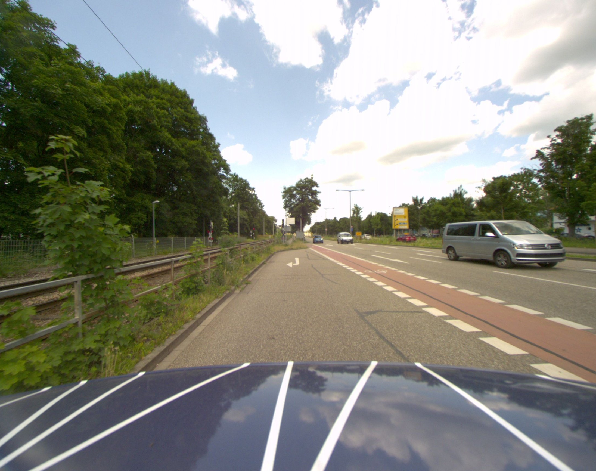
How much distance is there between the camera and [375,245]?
103 ft

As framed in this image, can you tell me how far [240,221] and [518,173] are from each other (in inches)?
2747

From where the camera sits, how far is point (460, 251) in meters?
12.2

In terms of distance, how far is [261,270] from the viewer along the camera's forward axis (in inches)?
475

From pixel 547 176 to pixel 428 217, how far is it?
18.3 m

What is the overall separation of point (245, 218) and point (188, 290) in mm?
59369

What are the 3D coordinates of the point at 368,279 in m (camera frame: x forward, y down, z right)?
(8.98, 1.59, 2.51)

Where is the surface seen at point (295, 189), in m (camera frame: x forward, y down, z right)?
(47.69, -8.72, -0.55)

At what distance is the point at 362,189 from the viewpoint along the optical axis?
160 ft

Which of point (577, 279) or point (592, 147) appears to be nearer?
point (577, 279)

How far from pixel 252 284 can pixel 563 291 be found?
8.64m

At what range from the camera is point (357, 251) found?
2160 centimetres

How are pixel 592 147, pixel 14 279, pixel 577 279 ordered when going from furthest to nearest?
pixel 592 147
pixel 14 279
pixel 577 279

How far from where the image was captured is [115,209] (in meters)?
21.6

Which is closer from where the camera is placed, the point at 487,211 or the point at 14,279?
the point at 14,279

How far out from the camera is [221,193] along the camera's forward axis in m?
33.1

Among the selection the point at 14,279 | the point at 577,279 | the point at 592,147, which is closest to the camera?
the point at 577,279

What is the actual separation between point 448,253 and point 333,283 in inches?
322

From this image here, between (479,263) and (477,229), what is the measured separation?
7.49ft

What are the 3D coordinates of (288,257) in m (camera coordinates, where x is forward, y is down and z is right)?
(17.14, 1.56, -0.71)

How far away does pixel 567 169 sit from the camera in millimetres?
30730

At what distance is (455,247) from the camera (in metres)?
12.6

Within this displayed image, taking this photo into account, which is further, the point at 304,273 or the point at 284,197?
the point at 284,197
